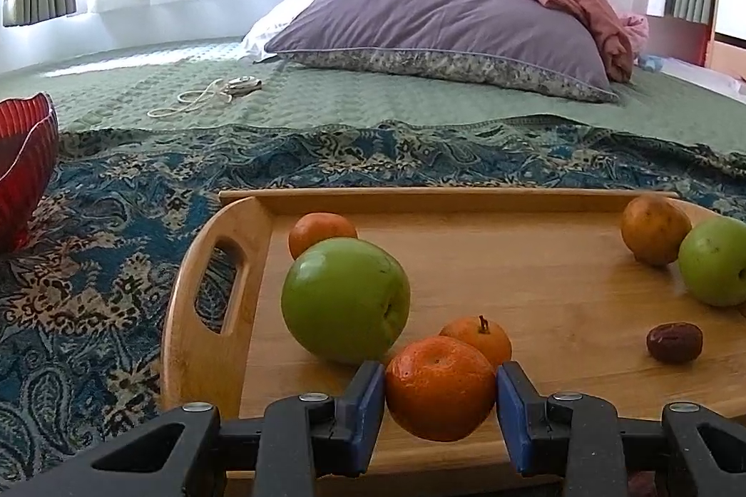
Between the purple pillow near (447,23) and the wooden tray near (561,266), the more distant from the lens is the purple pillow.
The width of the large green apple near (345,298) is 2.2 inches.
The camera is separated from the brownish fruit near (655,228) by 12.7 inches.
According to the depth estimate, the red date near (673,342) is 9.8 inches from the camera.
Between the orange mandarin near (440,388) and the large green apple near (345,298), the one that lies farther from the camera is the large green apple.
